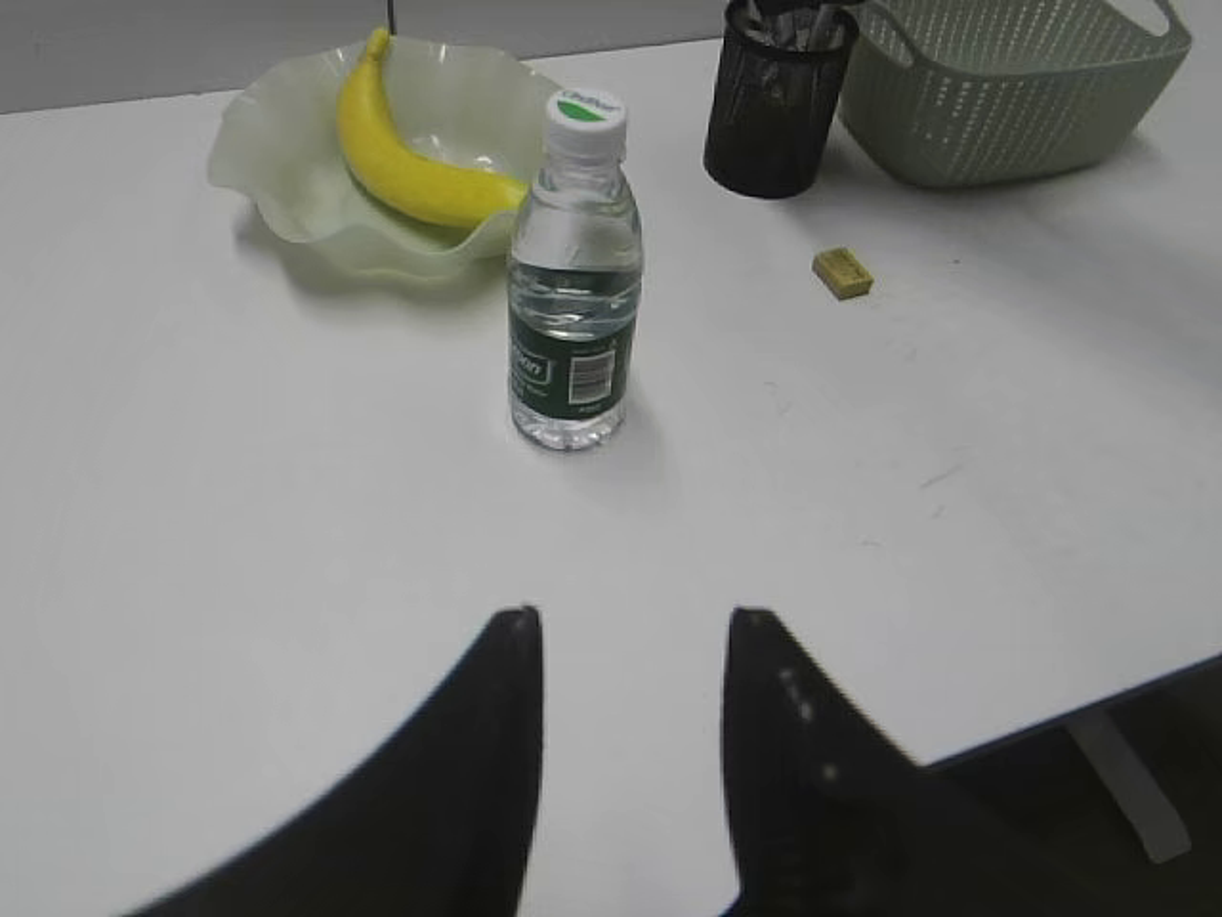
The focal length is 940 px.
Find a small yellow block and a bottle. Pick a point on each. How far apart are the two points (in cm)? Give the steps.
Small yellow block: at (837, 268), depth ~ 55.4 cm
Bottle: at (575, 256), depth ~ 37.6 cm
Offset across the image ~ 14.9 cm
Depth offset = 55.4 - 37.6 = 17.8 cm
Total distance = sqrt(offset across the image**2 + depth offset**2) = sqrt(14.9**2 + 17.8**2) = 23.2 cm
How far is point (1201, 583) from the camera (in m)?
0.436
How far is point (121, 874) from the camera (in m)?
0.320
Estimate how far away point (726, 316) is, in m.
0.534
